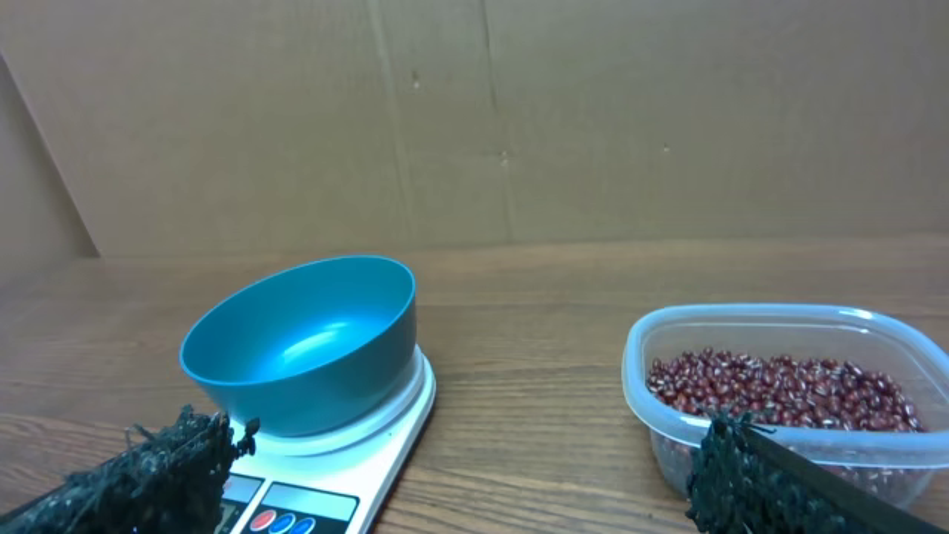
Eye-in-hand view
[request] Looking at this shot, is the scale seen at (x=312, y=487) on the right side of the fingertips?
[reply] no
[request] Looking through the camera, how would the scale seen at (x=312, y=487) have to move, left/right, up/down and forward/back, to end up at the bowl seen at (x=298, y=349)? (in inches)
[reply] left 1.8, then up 2.7, then forward 4.2
